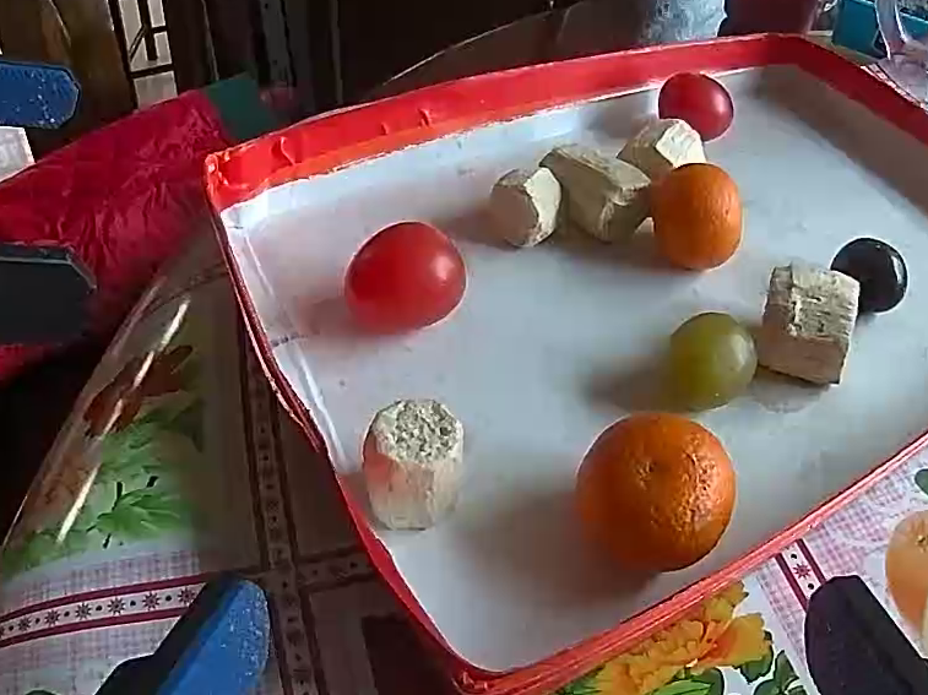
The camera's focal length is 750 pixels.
How far do you reckon the chunk at <411, 465> is from the green grape at <710, 363> in millimeters? Answer in a sentence.
Answer:
Going straight from the chunk at <411, 465> to the green grape at <710, 363> covers 87 millimetres.
What's the chunk at <411, 465>'s width in millimeters? Answer in a sentence.
Answer:
The chunk at <411, 465> is roughly 23 millimetres across.
How far back from the lens is the chunk at <411, 465> in millimeters? Answer in a sentence.
Answer:
From the viewpoint of this photo, the chunk at <411, 465> is 161 millimetres away.
Say the depth of the green grape at <710, 363>. Measure in millimeters. Answer in a sentence.
Answer:
The camera sees the green grape at <710, 363> at a depth of 200 millimetres.
